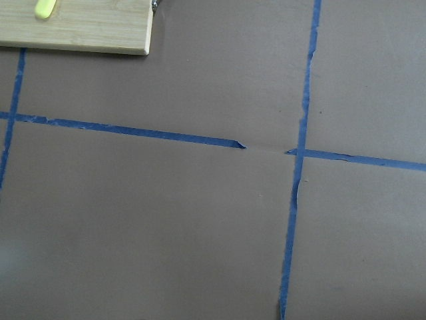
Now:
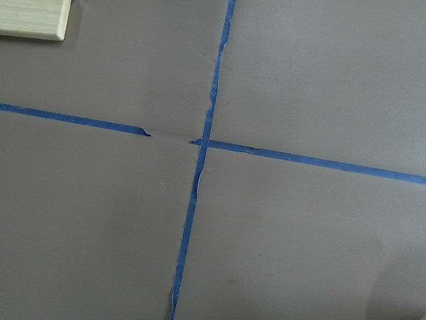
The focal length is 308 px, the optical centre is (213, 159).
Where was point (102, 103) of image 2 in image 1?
[193, 117]
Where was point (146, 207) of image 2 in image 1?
[247, 220]
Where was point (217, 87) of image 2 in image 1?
[309, 96]
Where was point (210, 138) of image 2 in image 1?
[306, 147]
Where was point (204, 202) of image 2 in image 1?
[305, 212]
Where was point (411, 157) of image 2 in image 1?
out of view
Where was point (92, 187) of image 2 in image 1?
[190, 203]
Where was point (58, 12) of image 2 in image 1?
[144, 26]
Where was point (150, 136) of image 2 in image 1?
[244, 148]
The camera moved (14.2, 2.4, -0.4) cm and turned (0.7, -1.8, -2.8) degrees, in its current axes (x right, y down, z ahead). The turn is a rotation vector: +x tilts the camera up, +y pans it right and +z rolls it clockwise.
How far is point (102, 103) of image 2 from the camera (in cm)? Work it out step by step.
Same point in image 1: (193, 117)
Lens distortion: small
With the camera's turn undone = (193, 117) rotated by (-0.7, 1.8, 2.8) degrees = (205, 120)
Shift in x = 205 − 102 = 103 px
Pixels from centre = 205 − 213 = -8 px
Depth = (focal length × move right − pixels from centre × move ahead) ÷ shift = (308 × 14.2 − (-8) × (-0.4)) ÷ 103 = (4373.6 − 3.2) ÷ 103 = 4370.4 ÷ 103 = 42.4 cm
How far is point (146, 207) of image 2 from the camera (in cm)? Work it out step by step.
Same point in image 1: (247, 220)
Lens distortion: small
With the camera's turn undone = (247, 220) rotated by (-0.7, 1.8, 2.8) degrees = (254, 226)
Shift in x = 254 − 146 = 108 px
Pixels from centre = 254 − 213 = 41 px
Depth = (focal length × move right − pixels from centre × move ahead) ÷ shift = (308 × 14.2 − 41 × (-0.4)) ÷ 108 = (4373.6 − (-16.4)) ÷ 108 = 4390 ÷ 108 = 40.6 cm
